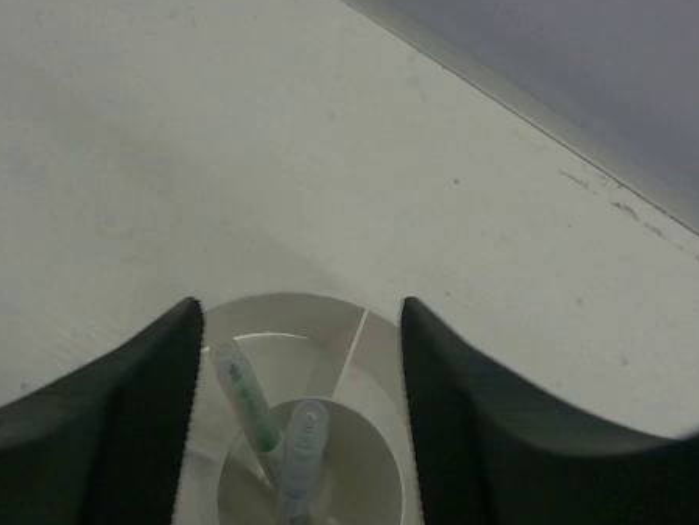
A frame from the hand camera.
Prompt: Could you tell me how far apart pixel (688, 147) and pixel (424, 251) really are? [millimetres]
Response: ~201 millimeters.

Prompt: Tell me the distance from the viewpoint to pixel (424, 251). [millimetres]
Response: ~365 millimeters.

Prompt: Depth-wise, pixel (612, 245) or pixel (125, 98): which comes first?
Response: Pixel (125, 98).

